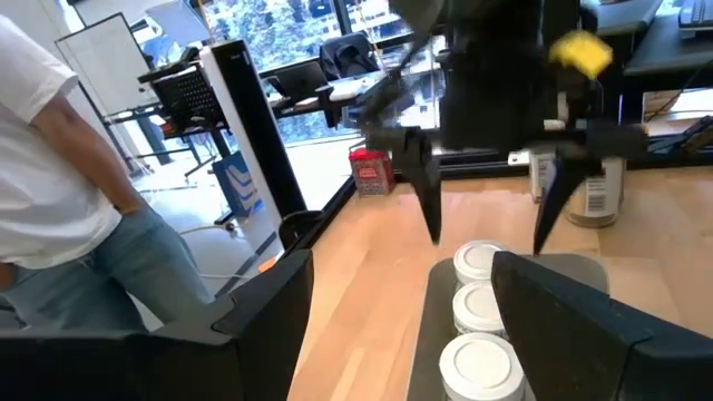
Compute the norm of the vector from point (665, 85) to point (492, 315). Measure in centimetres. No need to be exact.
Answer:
77 centimetres
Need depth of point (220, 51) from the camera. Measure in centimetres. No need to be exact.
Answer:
117 centimetres
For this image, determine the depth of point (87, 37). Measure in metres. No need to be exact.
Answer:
3.06 metres
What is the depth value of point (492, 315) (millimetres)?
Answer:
227 millimetres
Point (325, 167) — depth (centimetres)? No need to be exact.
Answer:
306 centimetres
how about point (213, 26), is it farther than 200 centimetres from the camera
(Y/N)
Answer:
Y
